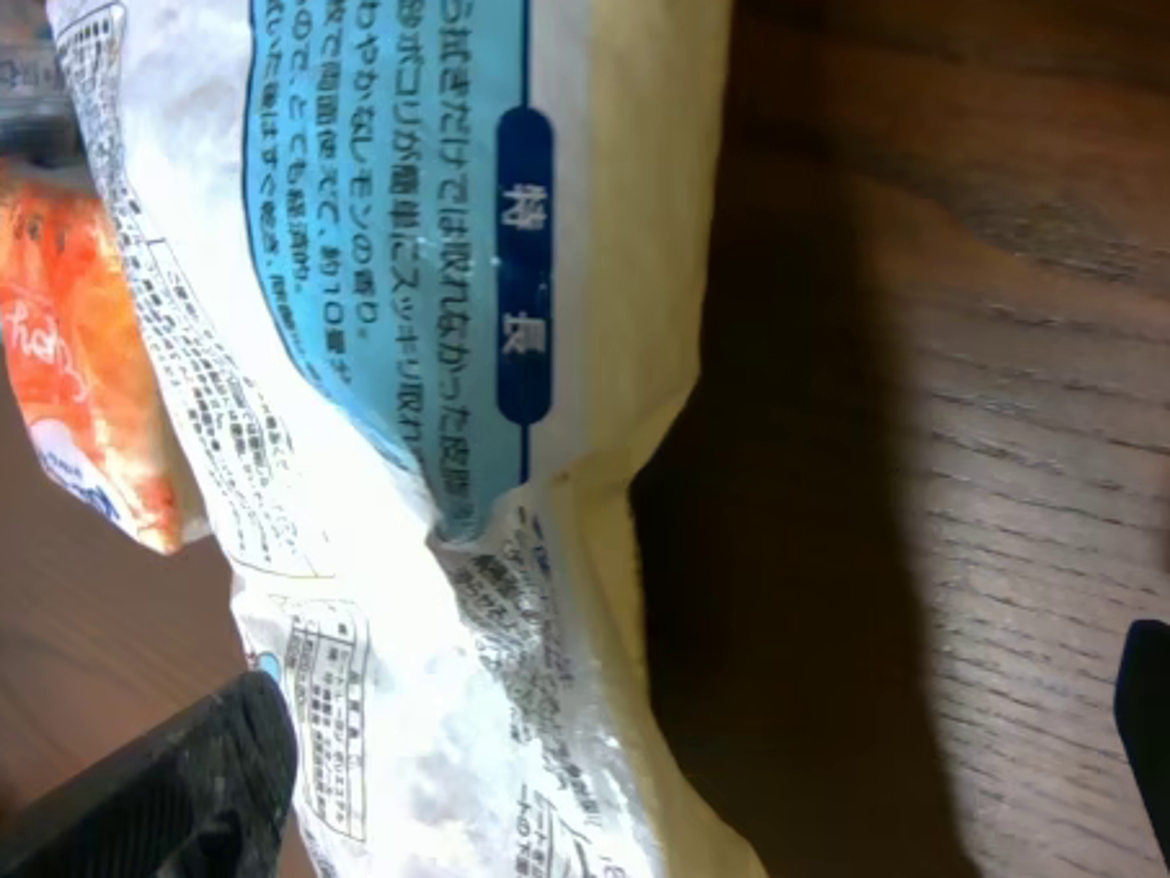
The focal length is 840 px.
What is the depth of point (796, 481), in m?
0.13
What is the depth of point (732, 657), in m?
0.14
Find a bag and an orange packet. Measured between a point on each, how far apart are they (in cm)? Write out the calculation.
Bag: pixel (401, 130), depth ~ 7.4 cm
Orange packet: pixel (78, 362), depth ~ 15.7 cm
Difference in the image plane ~ 9.0 cm
Depth difference = 15.7 - 7.4 = 8.3 cm
Distance = sqrt(difference in the image plane**2 + depth difference**2) = sqrt(9.0**2 + 8.3**2) = 12.2 cm
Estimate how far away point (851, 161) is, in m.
0.11
